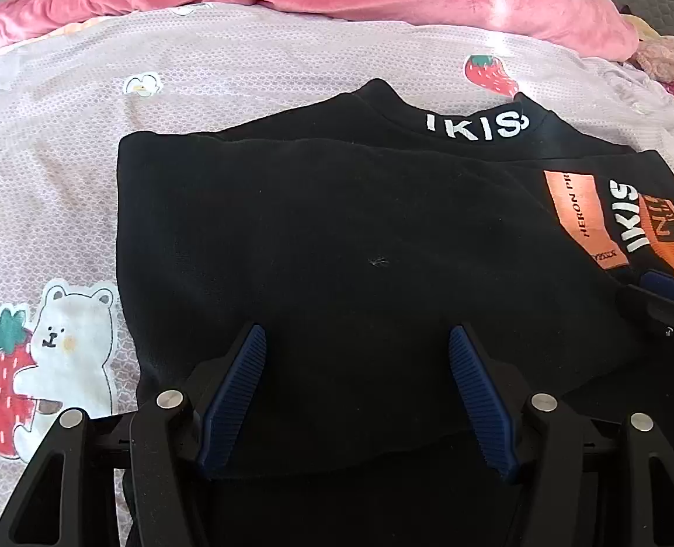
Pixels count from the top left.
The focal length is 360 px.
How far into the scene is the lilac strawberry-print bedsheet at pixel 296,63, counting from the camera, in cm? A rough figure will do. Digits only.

26

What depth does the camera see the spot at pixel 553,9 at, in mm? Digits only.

328

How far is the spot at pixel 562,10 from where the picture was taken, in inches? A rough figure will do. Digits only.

13

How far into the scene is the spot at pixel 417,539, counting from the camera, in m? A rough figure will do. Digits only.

0.09

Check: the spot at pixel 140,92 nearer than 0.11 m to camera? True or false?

False

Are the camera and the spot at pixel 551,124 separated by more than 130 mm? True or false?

True

